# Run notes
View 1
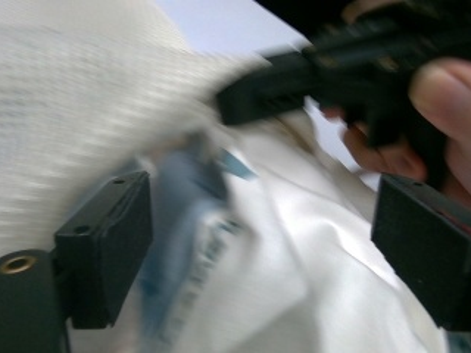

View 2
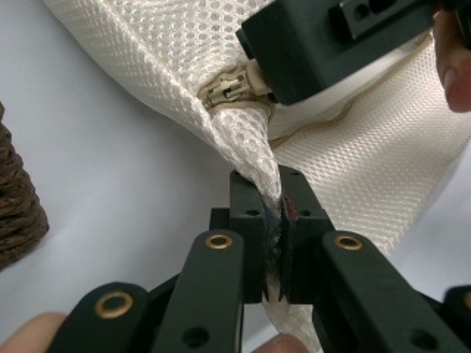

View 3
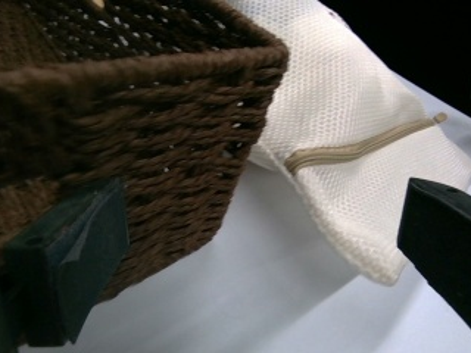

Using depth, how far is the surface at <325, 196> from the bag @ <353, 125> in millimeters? 61 millimetres.
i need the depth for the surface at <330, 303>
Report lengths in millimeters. 193 millimetres.
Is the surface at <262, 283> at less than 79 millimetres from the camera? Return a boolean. False
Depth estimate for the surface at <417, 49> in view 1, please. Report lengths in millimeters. 136 millimetres.
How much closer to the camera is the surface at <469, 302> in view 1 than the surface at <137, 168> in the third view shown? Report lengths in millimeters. 38 millimetres.
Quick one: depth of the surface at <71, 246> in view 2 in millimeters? 120 millimetres.
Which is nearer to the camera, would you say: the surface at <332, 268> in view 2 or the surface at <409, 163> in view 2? The surface at <332, 268> in view 2.
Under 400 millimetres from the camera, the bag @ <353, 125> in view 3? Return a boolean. True
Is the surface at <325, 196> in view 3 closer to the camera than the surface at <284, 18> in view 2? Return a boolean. False
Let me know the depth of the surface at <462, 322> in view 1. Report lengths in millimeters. 68 millimetres.
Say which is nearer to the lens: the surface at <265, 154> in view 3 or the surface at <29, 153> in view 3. The surface at <29, 153> in view 3.
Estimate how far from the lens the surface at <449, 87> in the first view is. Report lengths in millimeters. 120 millimetres.
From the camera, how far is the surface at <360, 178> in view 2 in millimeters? 171 millimetres.
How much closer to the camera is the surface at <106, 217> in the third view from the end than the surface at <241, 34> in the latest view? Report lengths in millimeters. 57 millimetres.
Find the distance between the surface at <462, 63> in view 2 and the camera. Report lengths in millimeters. 102 millimetres.
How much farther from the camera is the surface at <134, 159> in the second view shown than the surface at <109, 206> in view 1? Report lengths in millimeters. 72 millimetres.
